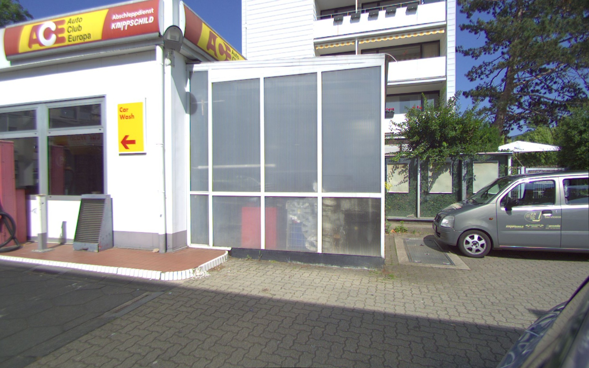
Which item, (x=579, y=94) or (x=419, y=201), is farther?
(x=579, y=94)

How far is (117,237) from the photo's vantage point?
19.2 feet

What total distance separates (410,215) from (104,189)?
7786mm

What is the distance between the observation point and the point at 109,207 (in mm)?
5769

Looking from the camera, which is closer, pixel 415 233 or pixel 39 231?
pixel 39 231

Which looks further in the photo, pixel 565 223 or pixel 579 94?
pixel 579 94

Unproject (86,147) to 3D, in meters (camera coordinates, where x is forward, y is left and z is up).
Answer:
(8.13, 5.44, 0.83)

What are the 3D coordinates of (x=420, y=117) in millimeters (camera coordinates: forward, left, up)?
(8622, -3666, 1702)

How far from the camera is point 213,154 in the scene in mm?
5751

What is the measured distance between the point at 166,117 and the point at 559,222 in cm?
729

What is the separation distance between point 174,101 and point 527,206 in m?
7.77

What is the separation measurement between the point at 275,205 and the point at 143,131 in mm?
2749

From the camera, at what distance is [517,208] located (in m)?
5.64

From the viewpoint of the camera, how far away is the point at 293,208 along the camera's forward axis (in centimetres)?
538

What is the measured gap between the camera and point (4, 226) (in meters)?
5.95

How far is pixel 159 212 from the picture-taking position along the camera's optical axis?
212 inches

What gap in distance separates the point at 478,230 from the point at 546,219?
43.8 inches

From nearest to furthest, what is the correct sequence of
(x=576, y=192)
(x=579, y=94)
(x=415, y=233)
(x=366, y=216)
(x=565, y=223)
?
(x=366, y=216), (x=565, y=223), (x=576, y=192), (x=415, y=233), (x=579, y=94)

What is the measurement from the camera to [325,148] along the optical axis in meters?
5.17

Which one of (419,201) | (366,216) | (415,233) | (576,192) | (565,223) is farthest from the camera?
(419,201)

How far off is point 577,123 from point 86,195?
1150 cm

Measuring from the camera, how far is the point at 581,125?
7645 mm

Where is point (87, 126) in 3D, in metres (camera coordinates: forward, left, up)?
(5.97, 3.97, 1.01)
